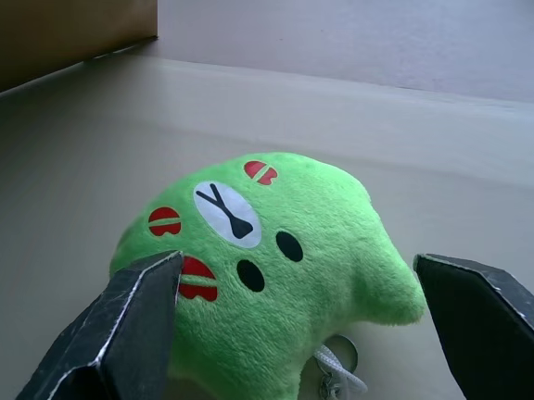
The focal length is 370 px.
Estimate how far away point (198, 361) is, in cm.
10.2
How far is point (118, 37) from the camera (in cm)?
22.5
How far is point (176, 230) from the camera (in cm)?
11.7
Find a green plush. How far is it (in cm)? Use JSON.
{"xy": [259, 268], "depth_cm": 11.2}
